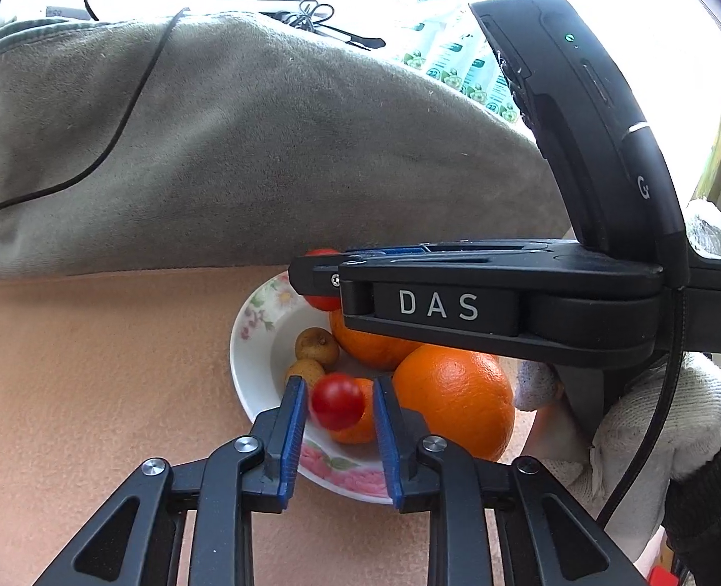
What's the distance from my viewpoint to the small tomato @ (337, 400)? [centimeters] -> 12.1 centimeters
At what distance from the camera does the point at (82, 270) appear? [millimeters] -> 153 millimeters
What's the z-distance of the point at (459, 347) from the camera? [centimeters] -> 6.5 centimeters
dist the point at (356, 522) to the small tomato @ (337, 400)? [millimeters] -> 75 millimeters
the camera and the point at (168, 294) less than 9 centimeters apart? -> No
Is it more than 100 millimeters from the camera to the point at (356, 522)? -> Yes
